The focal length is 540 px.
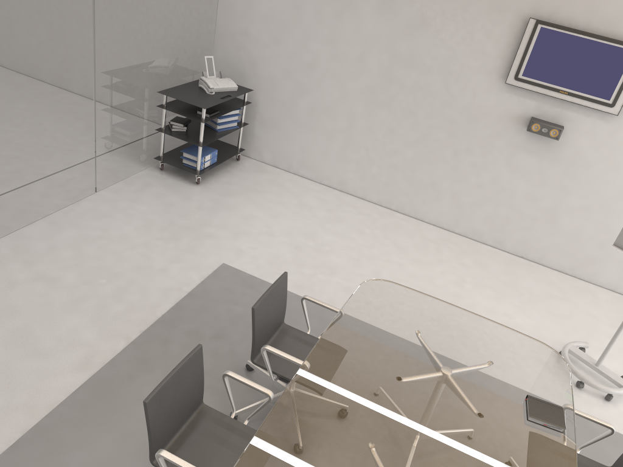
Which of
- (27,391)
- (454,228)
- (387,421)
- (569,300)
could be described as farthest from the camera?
(454,228)

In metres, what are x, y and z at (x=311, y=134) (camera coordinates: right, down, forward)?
(0.00, -1.12, 6.10)

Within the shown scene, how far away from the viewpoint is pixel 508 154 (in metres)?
5.34

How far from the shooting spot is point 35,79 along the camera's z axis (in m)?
4.04

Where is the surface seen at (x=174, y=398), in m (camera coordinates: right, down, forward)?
(-0.63, 0.76, 2.47)

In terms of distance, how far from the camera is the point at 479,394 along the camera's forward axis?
9.16ft

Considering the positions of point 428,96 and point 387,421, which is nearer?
point 387,421

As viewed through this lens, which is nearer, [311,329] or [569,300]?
[311,329]

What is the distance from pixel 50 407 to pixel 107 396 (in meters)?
0.31

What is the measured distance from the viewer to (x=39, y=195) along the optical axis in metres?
4.49

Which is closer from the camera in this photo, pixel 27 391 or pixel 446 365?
pixel 446 365

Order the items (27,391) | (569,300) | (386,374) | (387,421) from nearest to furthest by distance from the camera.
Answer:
(387,421), (386,374), (27,391), (569,300)

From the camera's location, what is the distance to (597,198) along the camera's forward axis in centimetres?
519

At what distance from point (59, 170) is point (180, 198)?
117 centimetres

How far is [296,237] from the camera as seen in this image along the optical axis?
5.17 m

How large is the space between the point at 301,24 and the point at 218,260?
2707 millimetres

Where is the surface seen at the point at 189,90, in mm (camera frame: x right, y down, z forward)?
(-1263, -1483, 5584)

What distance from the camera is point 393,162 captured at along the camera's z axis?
5848 mm

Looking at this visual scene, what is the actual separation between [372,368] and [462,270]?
2.73 meters

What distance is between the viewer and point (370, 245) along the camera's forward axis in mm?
5311

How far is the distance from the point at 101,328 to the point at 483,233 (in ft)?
12.9

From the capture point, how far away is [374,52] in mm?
5451

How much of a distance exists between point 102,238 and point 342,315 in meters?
2.44
